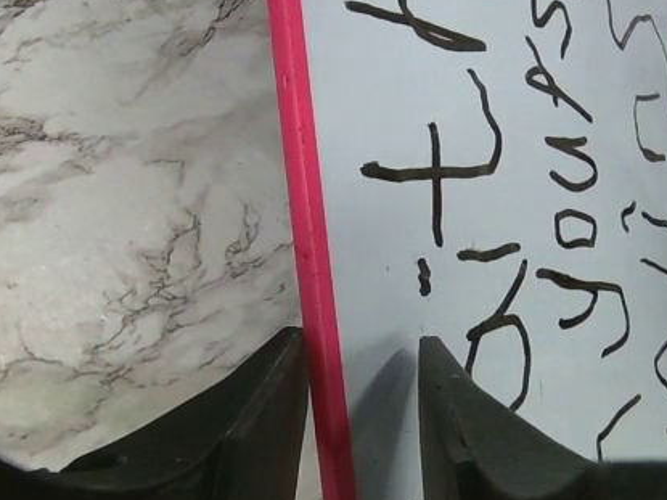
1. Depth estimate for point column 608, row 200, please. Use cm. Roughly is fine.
23 cm
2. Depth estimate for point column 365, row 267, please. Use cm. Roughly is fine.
15 cm
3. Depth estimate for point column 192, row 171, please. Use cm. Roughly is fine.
30 cm
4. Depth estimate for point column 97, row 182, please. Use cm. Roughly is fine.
30 cm
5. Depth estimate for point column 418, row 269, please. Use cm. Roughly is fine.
16 cm
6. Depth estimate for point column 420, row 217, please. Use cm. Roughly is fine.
16 cm
